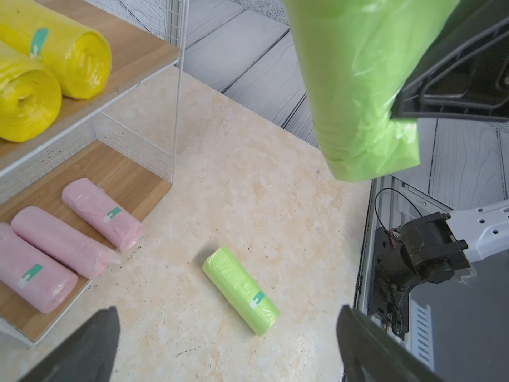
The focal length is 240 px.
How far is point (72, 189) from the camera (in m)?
0.371
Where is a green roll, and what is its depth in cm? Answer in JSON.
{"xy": [240, 288], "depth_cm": 35.4}
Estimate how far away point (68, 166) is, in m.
0.444
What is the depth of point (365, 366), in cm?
7.5
